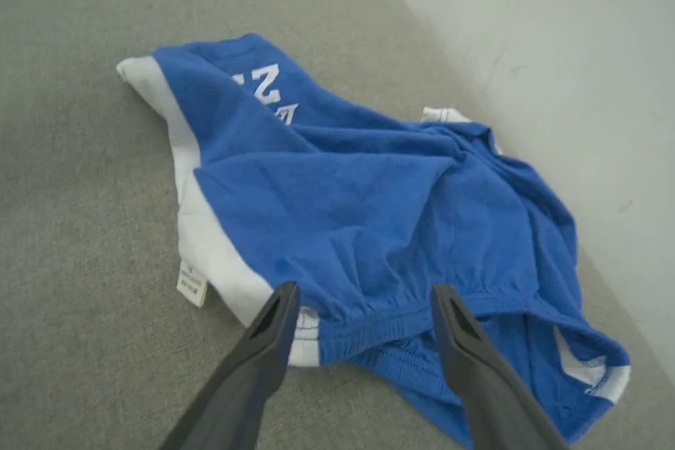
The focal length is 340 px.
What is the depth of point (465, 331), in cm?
8.7
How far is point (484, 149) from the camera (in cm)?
25.5
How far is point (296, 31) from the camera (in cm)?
31.4
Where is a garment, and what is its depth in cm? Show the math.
Position in the image: (343, 200)
Edge pixels: (170, 140), (628, 359)
Apparent size = √((628 - 170)² + (359 - 140)²) = 508 px
Real size ≈ 30.2 cm
Distance = focal length × real size / apparent size = 340 × 30.2 / 508 = 20.2 cm
